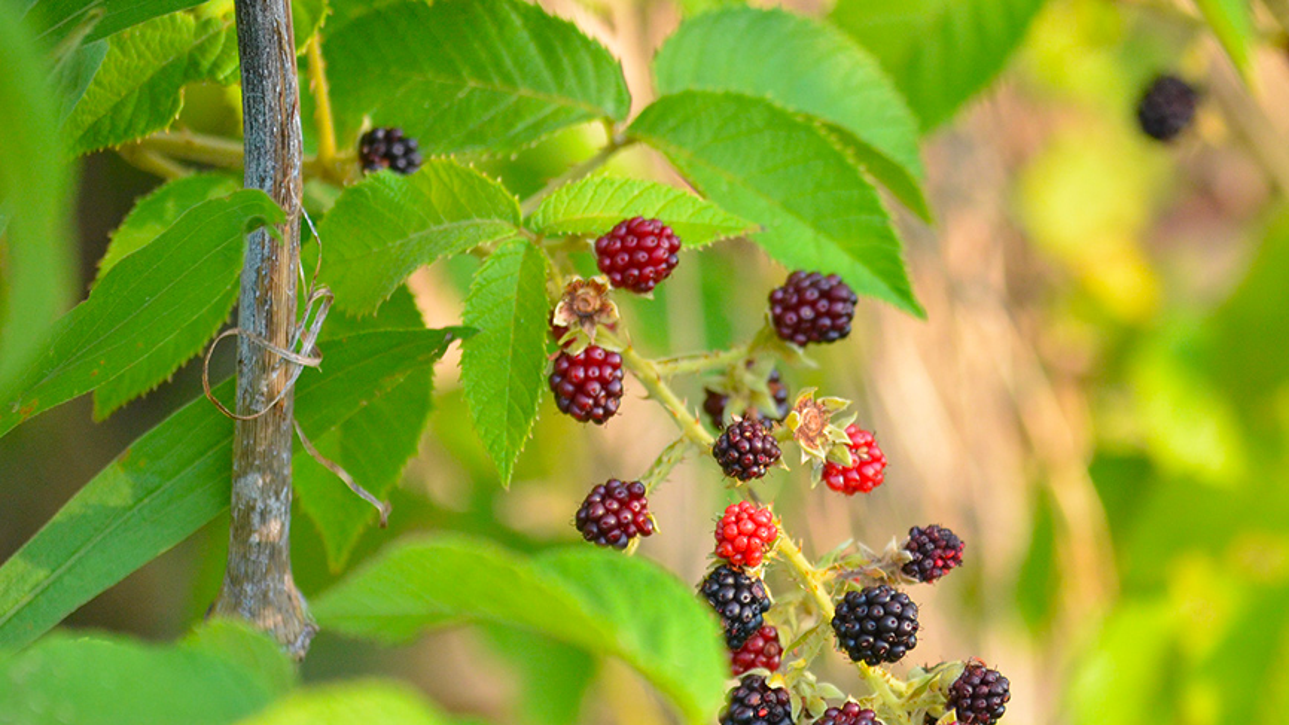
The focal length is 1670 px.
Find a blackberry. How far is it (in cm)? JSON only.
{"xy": [811, 308], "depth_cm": 30.1}
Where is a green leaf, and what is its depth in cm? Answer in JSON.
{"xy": [542, 606], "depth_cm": 22.5}
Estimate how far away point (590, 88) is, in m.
0.329
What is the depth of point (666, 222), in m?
0.288
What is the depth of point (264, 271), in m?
0.267
